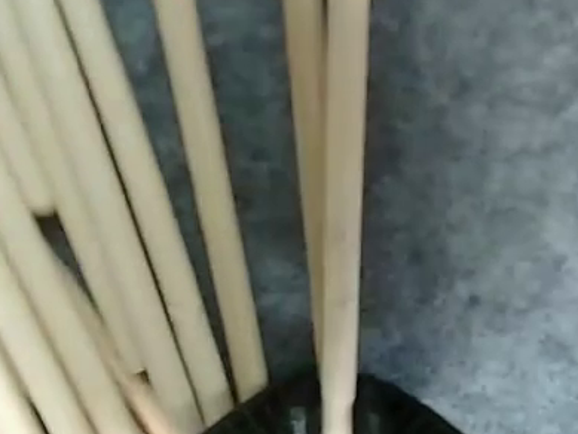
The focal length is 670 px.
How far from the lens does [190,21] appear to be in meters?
0.121

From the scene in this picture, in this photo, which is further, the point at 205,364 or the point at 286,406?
the point at 205,364

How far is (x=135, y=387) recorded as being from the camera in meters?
0.137

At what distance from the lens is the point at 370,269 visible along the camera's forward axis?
13.2 centimetres

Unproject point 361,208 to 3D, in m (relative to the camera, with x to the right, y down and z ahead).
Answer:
(0.014, -0.002, 0.129)

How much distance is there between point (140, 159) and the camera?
12.8cm

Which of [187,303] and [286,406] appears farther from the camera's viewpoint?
[187,303]

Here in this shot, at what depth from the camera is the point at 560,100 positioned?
0.120 metres

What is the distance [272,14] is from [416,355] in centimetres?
7.2

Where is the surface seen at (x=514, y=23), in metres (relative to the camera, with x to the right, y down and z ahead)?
(0.040, -0.034, 0.118)

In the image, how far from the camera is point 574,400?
0.443 feet

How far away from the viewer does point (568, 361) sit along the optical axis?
13.3cm

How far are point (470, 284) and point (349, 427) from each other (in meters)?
0.037

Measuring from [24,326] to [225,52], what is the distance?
0.061m

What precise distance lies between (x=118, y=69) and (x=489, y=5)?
66 mm

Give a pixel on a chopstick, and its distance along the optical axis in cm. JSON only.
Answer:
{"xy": [341, 177], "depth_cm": 11.7}

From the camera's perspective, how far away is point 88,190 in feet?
0.419
